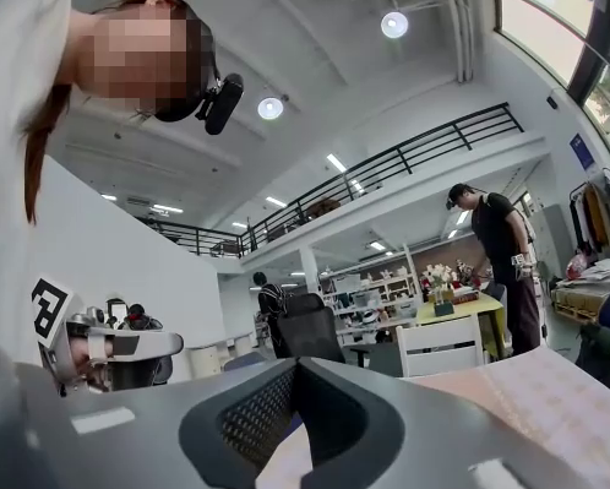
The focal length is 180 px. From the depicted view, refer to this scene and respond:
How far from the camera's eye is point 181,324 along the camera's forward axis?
2.366 m

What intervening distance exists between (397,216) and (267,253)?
3305mm

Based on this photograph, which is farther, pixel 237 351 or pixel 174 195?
pixel 174 195

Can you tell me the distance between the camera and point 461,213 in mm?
3973

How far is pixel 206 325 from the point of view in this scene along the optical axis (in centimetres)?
268.8

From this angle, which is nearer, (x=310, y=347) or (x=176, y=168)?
(x=310, y=347)

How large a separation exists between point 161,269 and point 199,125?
4229 millimetres

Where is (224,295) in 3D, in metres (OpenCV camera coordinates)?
(-2.661, 1.664, 5.633)

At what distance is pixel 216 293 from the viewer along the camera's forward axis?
312.2 centimetres

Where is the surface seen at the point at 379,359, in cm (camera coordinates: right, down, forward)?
(120.4, 180.2, 248.9)

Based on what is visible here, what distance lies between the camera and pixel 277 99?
3.274m

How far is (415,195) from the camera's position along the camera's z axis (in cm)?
299.9

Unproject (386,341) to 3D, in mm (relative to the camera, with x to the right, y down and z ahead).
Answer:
(1599, 1834, 3110)

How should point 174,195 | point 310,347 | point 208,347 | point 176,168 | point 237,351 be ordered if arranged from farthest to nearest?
point 174,195 → point 176,168 → point 237,351 → point 208,347 → point 310,347

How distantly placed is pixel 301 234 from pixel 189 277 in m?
2.504

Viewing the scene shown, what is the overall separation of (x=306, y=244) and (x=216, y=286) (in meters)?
2.126

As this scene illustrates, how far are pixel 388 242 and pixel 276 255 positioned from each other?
3.670 meters

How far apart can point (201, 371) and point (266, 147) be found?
5.907m

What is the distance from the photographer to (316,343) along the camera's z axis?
55.25 inches

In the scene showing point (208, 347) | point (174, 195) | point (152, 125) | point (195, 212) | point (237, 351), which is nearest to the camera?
point (208, 347)

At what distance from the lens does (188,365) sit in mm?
2122

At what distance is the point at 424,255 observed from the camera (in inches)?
251.80

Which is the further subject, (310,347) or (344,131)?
(344,131)
